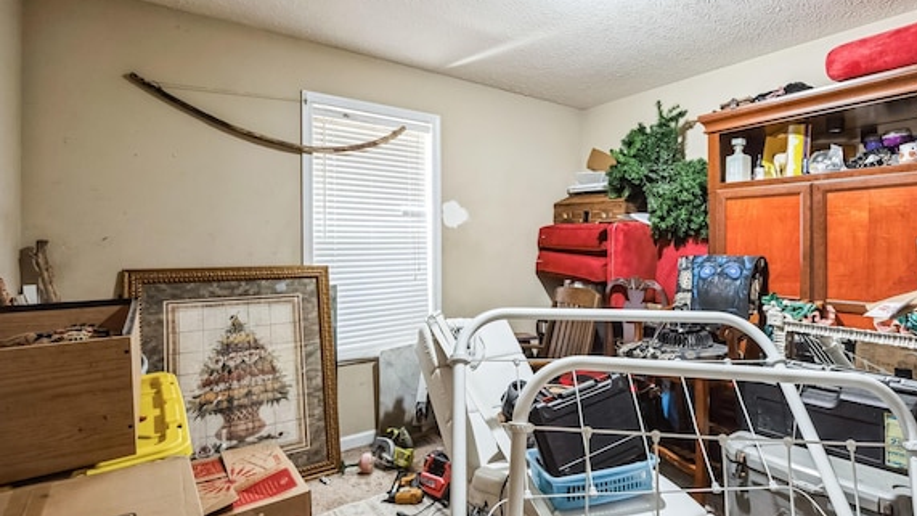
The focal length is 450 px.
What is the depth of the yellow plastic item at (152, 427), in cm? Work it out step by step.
Endpoints: (85, 471), (192, 450)
Actual span: about 31.2 cm
Apparent span = sqrt((192 - 85)^2 + (471 - 450)^2) = 109 px
Depth = focal length * actual span / apparent span = 450 * 31.2 / 109 = 128.8 cm
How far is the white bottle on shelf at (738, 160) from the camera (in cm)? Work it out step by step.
Endpoints: (738, 137), (737, 182)
Actual span: about 25.4 cm
Apparent span = sqrt((738 - 737)^2 + (182 - 137)^2) = 45 px
Depth = focal length * actual span / apparent span = 450 * 25.4 / 45 = 254.0 cm
